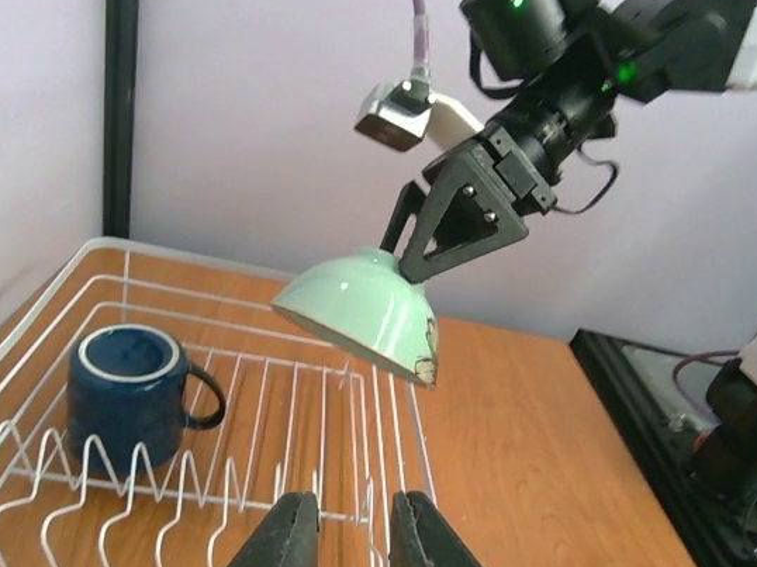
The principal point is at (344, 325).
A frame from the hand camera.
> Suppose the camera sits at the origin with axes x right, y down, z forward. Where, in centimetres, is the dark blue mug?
-15.0, 5.0, 37.9
